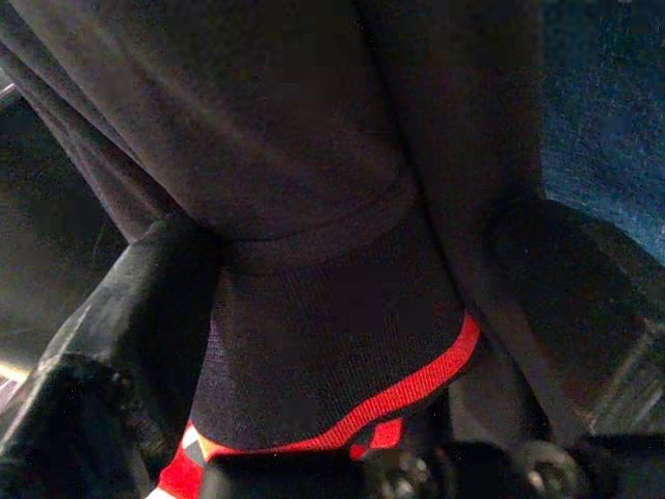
### So how far away from us is the surface at (582, 336) in this picture? Roughly is fine.
The distance from the camera to the surface at (582, 336) is 3 inches.

### Could you check which is nearer to the camera, the surface at (354, 105) or the red-trimmed cuff located at (343, 353)?
When the surface at (354, 105) and the red-trimmed cuff located at (343, 353) are compared by distance to the camera, the closer is the surface at (354, 105).

### Tell me which of the surface at (354, 210) and the surface at (158, 393) is more distant from the lens.
Between the surface at (354, 210) and the surface at (158, 393), the greater distance from the camera belongs to the surface at (354, 210).

### What is the true 3D distance from the red-trimmed cuff located at (343, 353) to the surface at (354, 105)? Roughly is fine.
The Euclidean distance from the red-trimmed cuff located at (343, 353) to the surface at (354, 105) measures 2 inches.

### distance camera the surface at (210, 220)
Roughly is fine.
Relative to the camera, the surface at (210, 220) sits at a depth of 3 inches.

### The surface at (98, 119) is how far from the camera? Roughly is fine.
The surface at (98, 119) sits 3 inches from the camera.

### Give me the range from the camera to the surface at (369, 115). Roughly is fine.
The surface at (369, 115) appears at a camera distance of 3 inches.

